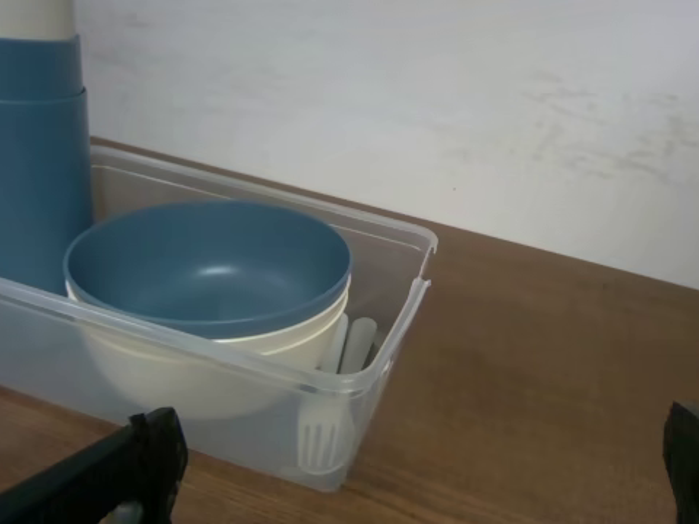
the bowl at column 223, row 270 approach depth from fingertips ... 10.4 in.
forward gap from the fingertips along the tool axis to the container at column 19, row 328 ... 5.4 in.
the container at column 19, row 328 side-to-side offset relative to the gripper ... 8.2 in left.
